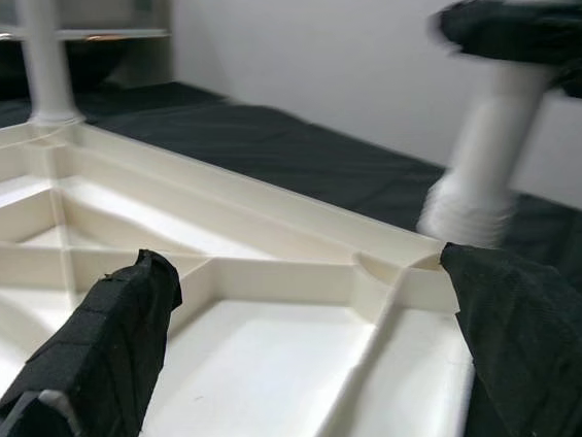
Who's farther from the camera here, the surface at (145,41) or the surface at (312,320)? surface at (145,41)
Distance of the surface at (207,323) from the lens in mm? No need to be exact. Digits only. 254
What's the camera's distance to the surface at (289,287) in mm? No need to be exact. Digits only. 277
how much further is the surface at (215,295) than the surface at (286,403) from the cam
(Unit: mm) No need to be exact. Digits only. 62
